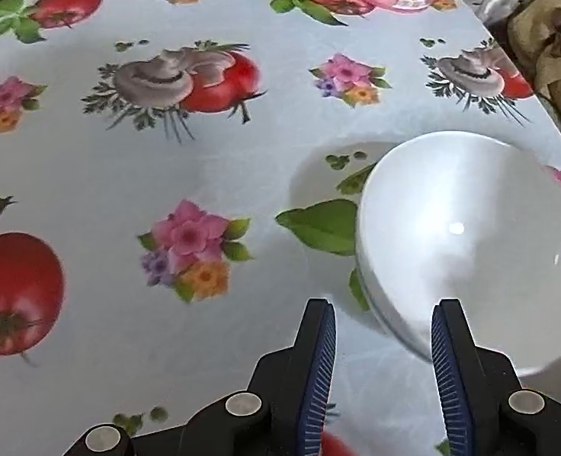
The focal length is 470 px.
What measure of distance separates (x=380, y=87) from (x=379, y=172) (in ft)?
0.524

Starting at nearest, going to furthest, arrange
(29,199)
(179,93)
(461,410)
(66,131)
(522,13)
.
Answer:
(461,410) < (29,199) < (66,131) < (179,93) < (522,13)

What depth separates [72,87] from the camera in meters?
0.288

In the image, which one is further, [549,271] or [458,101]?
[458,101]

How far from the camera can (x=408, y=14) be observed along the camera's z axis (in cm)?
38.0

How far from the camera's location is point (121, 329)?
21.1cm

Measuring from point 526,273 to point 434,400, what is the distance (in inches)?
2.99

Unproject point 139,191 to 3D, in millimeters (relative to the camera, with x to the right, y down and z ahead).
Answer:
(-79, -19, 251)

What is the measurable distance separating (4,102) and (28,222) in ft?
0.340

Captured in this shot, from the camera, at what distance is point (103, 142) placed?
26.6 centimetres

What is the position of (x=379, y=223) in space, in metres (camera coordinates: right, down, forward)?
(0.038, -0.002, 0.178)

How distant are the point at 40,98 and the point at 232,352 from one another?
210 mm

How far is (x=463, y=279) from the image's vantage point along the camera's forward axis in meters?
0.197

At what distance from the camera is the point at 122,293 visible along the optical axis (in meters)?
0.221

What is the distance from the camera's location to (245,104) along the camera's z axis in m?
0.294

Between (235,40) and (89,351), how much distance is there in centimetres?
23.9

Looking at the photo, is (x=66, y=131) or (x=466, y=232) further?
(x=66, y=131)

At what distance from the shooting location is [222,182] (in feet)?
0.855

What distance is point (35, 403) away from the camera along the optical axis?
18.7 centimetres

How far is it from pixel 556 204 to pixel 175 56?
264mm

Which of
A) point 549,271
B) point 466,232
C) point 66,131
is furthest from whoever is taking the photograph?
point 66,131

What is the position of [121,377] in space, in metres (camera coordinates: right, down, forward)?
(-0.075, 0.068, 0.200)

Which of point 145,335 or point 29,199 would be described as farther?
point 29,199
